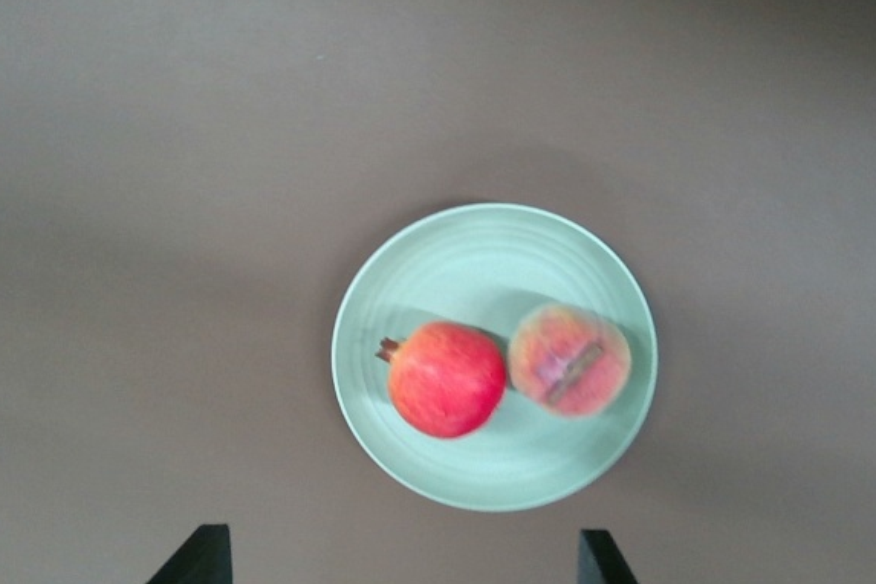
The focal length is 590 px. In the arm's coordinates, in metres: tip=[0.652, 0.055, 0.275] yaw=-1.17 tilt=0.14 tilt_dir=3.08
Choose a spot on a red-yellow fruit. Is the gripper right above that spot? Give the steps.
Red-yellow fruit: pixel (447, 381)
Going straight down, the gripper lands at: (449, 339)
Gap right in the image ≈ -0.001 m
Gap up in the image ≈ -0.022 m
Image right, in the arm's axes = (cos(yaw), sin(yaw)) = (cos(-1.17), sin(-1.17)) = (0.390, -0.921)
Image up, in the arm's axes = (-sin(yaw), cos(yaw)) = (0.921, 0.390)
Move = gap right × image right + gap up × image up = -0.001 × (0.390, -0.921) + (-0.022) × (0.921, 0.390) = (-0.021, -0.008) m
New position = tip + move = (0.652, 0.055) + (-0.021, -0.008) = (0.631, 0.047) m
Length of the move = √((-0.021)² + (-0.008)²) = 0.022 m
Lined up (within 0.02 m)? 0.022 ≥ 0.02, so no
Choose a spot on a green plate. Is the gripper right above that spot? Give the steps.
Green plate: pixel (473, 263)
Going straight down, the gripper lands at: (449, 339)
Gap right in the image ≈ 0.015 m
Gap up in the image ≈ 0.040 m
Image right, in the arm's axes = (cos(yaw), sin(yaw)) = (cos(-1.17), sin(-1.17)) = (0.390, -0.921)
Image up, in the arm's axes = (-sin(yaw), cos(yaw)) = (0.921, 0.390)
Move = gap right × image right + gap up × image up = 0.015 × (0.390, -0.921) + 0.040 × (0.921, 0.390) = (0.043, 0.002) m
New position = tip + move = (0.652, 0.055) + (0.043, 0.002) = (0.695, 0.057) m
Length of the move = √(0.043² + 0.002²) = 0.043 m
Lined up (within 0.02 m)? 0.043 ≥ 0.02, so no
